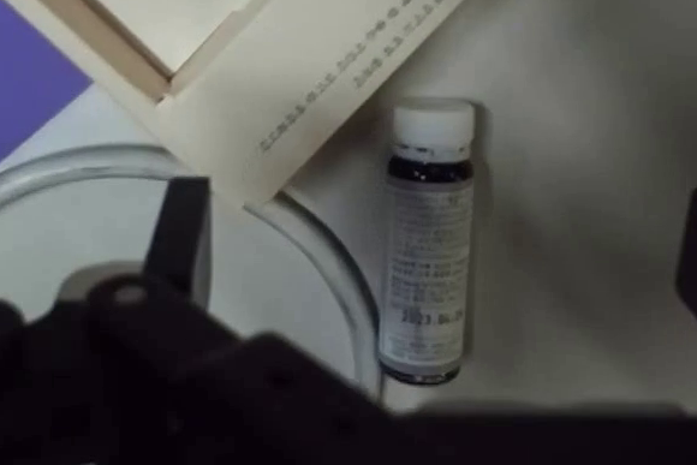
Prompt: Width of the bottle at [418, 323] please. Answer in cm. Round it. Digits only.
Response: 2

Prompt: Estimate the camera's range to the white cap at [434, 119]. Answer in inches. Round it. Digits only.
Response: 9

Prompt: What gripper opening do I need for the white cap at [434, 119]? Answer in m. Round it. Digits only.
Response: 0.02

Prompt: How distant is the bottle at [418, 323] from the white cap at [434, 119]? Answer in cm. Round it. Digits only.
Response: 6

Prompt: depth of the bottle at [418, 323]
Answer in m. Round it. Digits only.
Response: 0.24

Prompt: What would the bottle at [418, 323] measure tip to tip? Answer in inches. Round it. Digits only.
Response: 3

